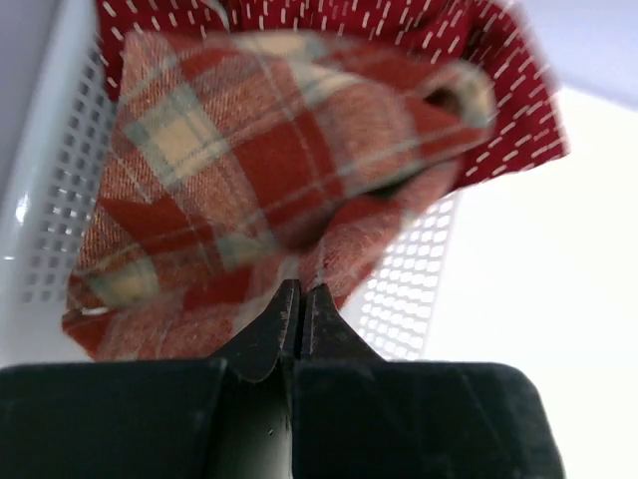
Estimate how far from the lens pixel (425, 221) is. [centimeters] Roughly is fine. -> About 35cm
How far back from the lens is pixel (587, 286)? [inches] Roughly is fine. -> About 15in
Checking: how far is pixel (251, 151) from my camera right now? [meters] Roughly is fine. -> About 0.21m
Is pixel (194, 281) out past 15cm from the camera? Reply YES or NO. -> YES
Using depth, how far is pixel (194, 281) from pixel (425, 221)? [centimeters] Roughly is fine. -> About 21cm
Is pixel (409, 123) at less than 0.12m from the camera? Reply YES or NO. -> NO
